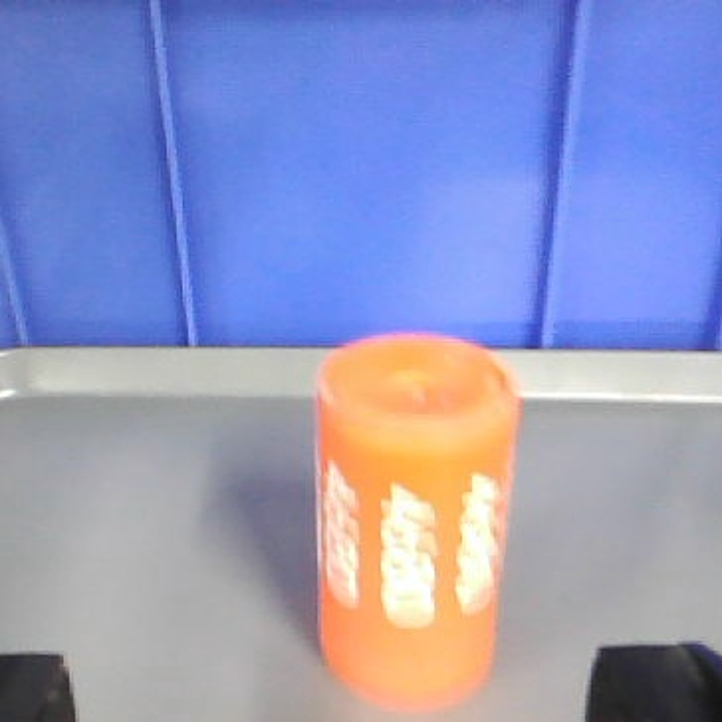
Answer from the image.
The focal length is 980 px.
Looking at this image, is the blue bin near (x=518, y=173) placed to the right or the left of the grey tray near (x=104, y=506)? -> Right.
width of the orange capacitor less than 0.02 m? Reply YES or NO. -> NO.
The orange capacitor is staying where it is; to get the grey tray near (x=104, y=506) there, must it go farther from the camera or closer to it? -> Closer.
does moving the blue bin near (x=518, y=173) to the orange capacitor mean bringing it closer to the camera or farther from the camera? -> Closer.
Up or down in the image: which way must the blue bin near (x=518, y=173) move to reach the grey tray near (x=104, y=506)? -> Down.
